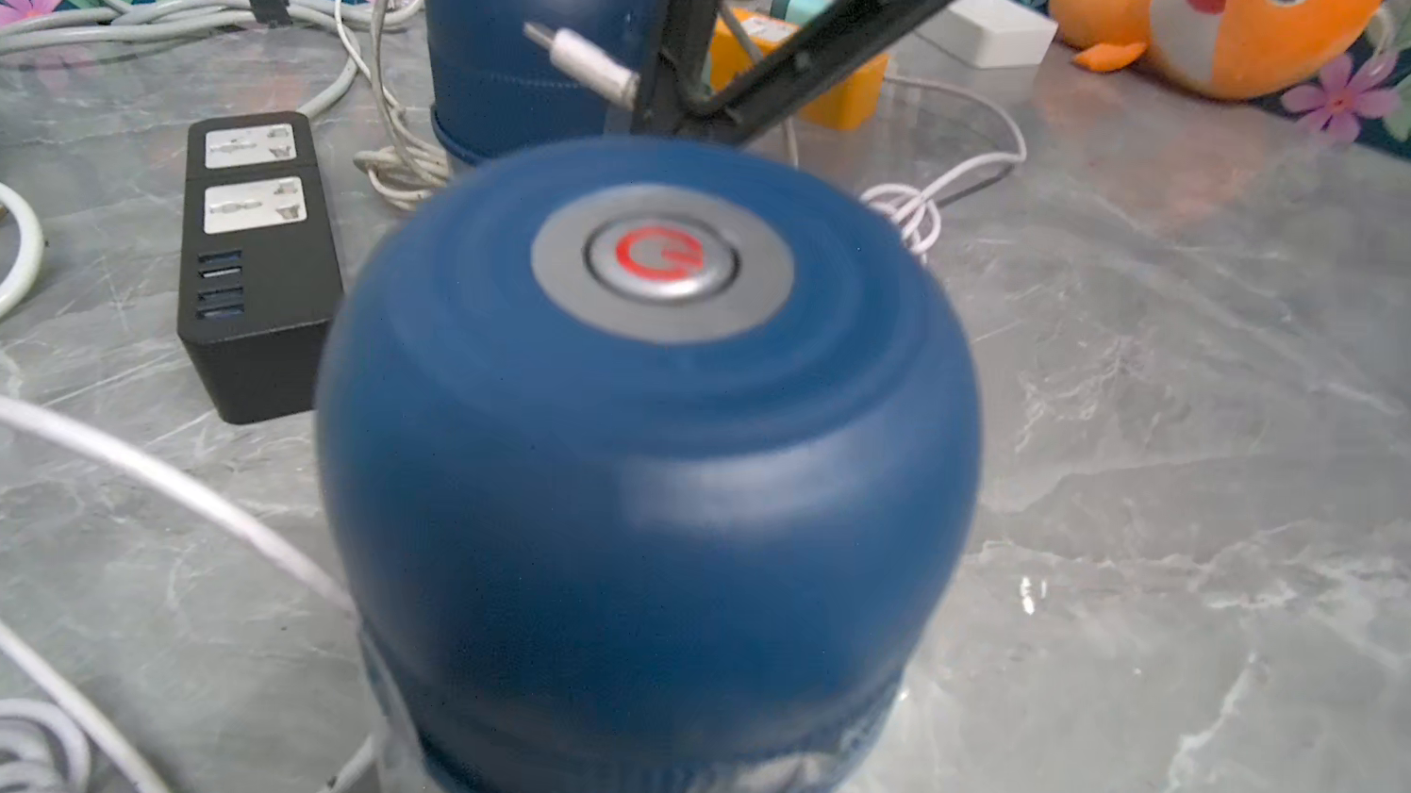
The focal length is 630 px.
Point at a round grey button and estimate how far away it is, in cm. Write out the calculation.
Location: (656, 256)
Edges: (586, 258), (736, 258)
Apparent size = 736 - 586 = 150 px
Physical size ≈ 1.7 cm
Depth = focal length × physical size / apparent size = 630 × 1.7 / 150 = 7.1 cm
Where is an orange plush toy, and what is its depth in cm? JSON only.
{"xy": [1241, 0], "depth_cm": 41.6}
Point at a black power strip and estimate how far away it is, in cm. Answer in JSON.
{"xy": [260, 263], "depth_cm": 21.5}
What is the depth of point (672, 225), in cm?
7.5
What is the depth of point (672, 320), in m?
0.065
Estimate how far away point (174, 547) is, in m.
0.178
